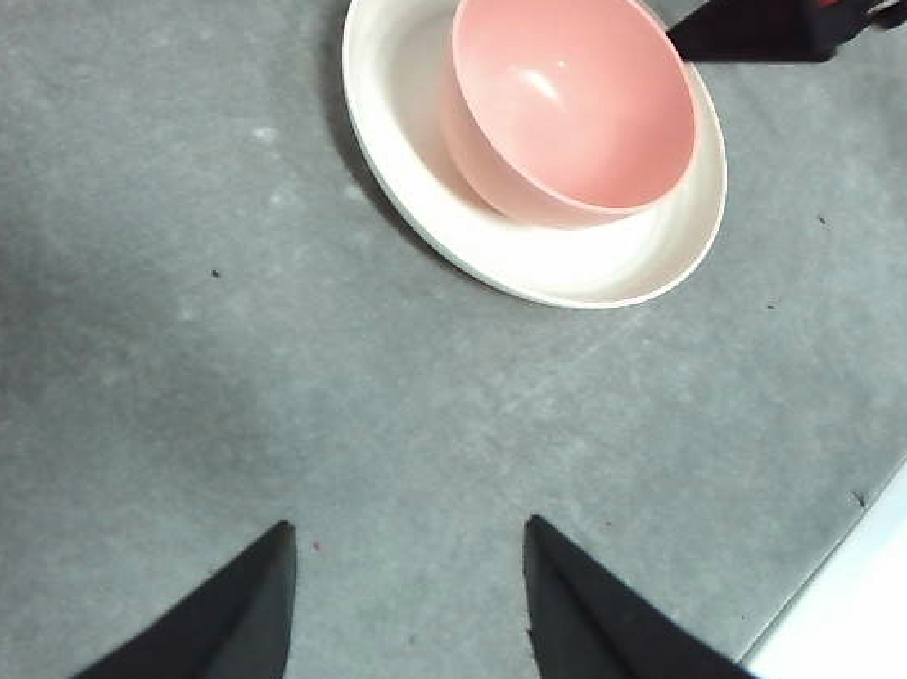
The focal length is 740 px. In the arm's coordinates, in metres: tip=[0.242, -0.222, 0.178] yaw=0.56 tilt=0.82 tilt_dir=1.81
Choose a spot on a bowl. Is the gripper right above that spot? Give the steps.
Bowl: pixel (573, 92)
Spot straight below the gripper: (271, 618)
Gap right in the image ≈ 0.128 m
Gap up in the image ≈ 0.251 m
Image right, in the arm's axes = (cos(yaw), sin(yaw)) = (cos(0.56), sin(0.56)) = (0.847, 0.531)
Image up, in the arm's axes = (-sin(yaw), cos(yaw)) = (-0.531, 0.847)
Move = gap right × image right + gap up × image up = 0.128 × (0.847, 0.531) + 0.251 × (-0.531, 0.847) = (-0.025, 0.281) m
Goal = tip + move = (0.242, -0.222) + (-0.025, 0.281) = (0.217, 0.059) m
Length of the move = √((-0.025)² + 0.281²) = 0.282 m
Lined up (within 0.02 m)? 0.282 ≥ 0.02, so no
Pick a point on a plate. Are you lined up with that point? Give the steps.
Plate: pixel (532, 262)
Spot straight below the gripper: (271, 618)
Gap right in the image ≈ 0.106 m
Gap up in the image ≈ 0.156 m
Image right, in the arm's axes = (cos(yaw), sin(yaw)) = (cos(0.56), sin(0.56)) = (0.847, 0.531)
Image up, in the arm's axes = (-sin(yaw), cos(yaw)) = (-0.531, 0.847)
Move = gap right × image right + gap up × image up = 0.106 × (0.847, 0.531) + 0.156 × (-0.531, 0.847) = (0.007, 0.188) m
Goal = tip + move = (0.242, -0.222) + (0.007, 0.188) = (0.249, -0.034) m
Length of the move = √(0.007² + 0.188²) = 0.188 m
Lined up (within 0.02 m)? 0.188 ≥ 0.02, so no
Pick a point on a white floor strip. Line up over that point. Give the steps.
White floor strip: pixel (868, 625)
Spot straight below the gripper: (271, 618)
Gap right in the image ≈ 0.285 m
Gap up in the image ≈ 0.004 m
Image right, in the arm's axes = (cos(yaw), sin(yaw)) = (cos(0.56), sin(0.56)) = (0.847, 0.531)
Image up, in the arm's axes = (-sin(yaw), cos(yaw)) = (-0.531, 0.847)
Move = gap right × image right + gap up × image up = 0.285 × (0.847, 0.531) + 0.004 × (-0.531, 0.847) = (0.239, 0.155) m
Goal = tip + move = (0.242, -0.222) + (0.239, 0.155) = (0.481, -0.067) m
Length of the move = √(0.239² + 0.155²) = 0.285 m
Lined up to begin with (within 0.02 m)? 0.285 ≥ 0.02, so no
